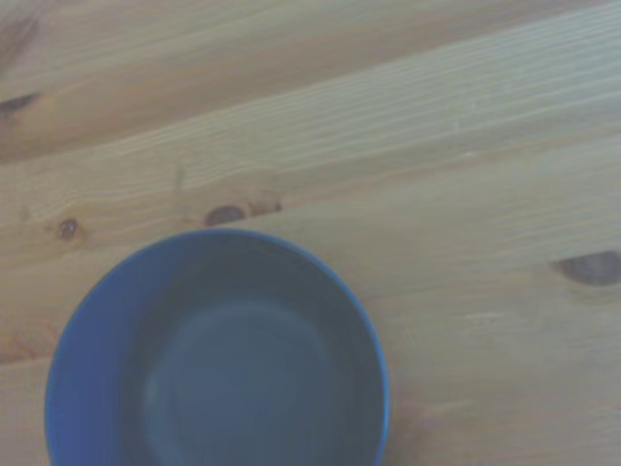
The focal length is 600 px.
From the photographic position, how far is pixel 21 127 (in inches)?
12.36

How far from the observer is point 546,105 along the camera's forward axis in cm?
25.7

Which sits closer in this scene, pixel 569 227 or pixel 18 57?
pixel 569 227

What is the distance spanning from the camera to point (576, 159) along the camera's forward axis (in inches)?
9.84

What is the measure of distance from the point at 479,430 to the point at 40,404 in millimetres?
197

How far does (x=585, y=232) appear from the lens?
0.244 m

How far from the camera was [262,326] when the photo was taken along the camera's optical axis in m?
0.261

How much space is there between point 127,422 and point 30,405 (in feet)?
0.187

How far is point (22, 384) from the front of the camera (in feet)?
0.927

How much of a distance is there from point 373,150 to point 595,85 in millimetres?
96

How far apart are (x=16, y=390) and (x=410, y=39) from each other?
247 millimetres

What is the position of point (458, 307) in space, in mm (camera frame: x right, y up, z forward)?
(62, -30, 248)

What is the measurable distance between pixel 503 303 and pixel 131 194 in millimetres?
179

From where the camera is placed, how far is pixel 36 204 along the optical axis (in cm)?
30.2

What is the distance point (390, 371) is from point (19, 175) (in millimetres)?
210

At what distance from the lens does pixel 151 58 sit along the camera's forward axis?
30.5 cm

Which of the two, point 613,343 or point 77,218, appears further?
point 77,218

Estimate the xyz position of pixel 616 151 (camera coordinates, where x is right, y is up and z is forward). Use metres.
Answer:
(0.126, 0.035, 0.247)

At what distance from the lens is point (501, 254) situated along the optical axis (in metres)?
0.249

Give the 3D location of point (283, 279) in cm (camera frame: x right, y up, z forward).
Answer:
(-1.1, -1.8, 25.2)

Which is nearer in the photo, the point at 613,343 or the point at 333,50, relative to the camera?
the point at 613,343
